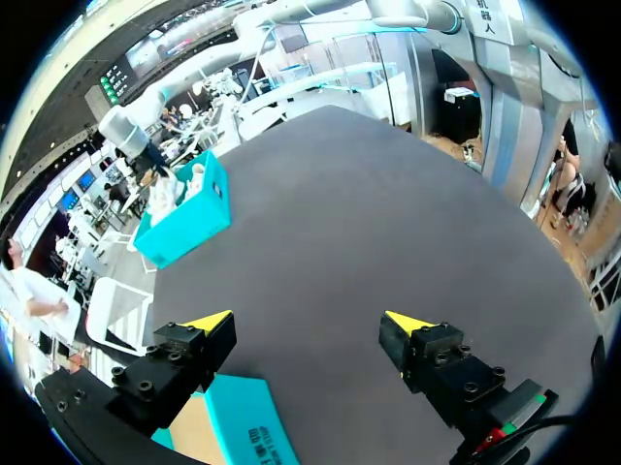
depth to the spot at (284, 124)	0.969 metres
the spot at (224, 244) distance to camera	0.509 metres
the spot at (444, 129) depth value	1.669 metres
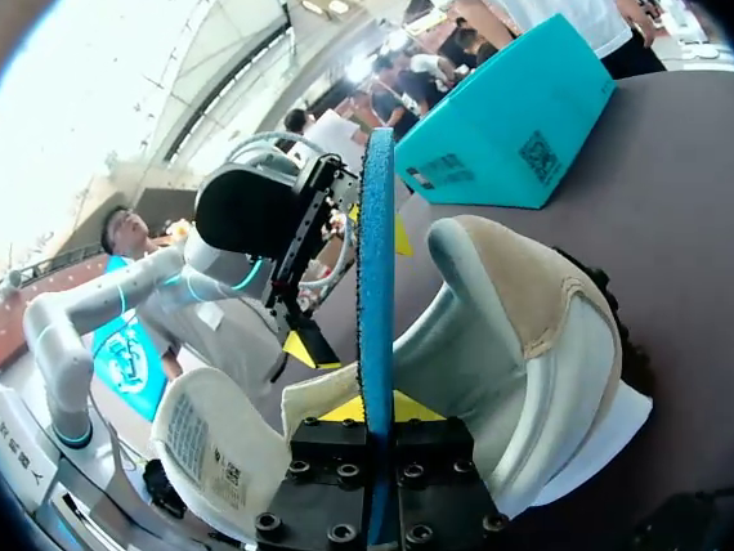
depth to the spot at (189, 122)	4.141 metres
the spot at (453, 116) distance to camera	0.210 metres
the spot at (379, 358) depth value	0.072 metres
